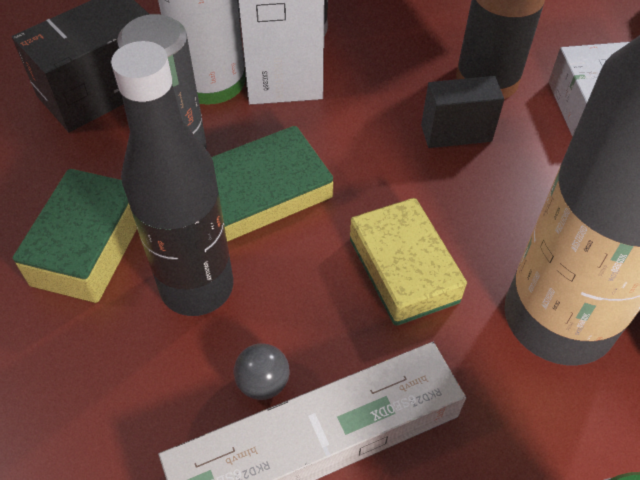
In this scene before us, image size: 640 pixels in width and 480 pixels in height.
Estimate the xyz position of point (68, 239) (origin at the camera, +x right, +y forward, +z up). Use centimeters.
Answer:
(-19.4, 55.6, 0.0)

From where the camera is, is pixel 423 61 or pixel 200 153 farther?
pixel 423 61

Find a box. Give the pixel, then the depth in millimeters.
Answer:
[77, 59], 629 millimeters

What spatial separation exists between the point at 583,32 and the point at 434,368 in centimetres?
45.5

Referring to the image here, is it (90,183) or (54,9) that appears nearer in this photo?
(90,183)

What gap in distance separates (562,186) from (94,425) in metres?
0.356

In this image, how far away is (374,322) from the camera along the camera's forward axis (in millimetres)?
562

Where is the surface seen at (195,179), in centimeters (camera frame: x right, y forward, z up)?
(-7.8, 45.1, 3.8)

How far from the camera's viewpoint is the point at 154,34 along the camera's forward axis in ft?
1.817

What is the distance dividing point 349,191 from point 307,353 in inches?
6.38

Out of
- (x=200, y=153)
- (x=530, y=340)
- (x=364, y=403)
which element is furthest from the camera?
(x=530, y=340)

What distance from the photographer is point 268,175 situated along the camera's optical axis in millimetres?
612

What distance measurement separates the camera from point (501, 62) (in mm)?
665

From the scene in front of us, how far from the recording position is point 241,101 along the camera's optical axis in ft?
2.305

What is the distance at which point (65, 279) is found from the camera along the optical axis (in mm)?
549

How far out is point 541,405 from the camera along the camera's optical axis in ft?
1.716

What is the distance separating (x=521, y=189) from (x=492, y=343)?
0.159 meters

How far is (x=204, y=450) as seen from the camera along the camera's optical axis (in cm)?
46.5
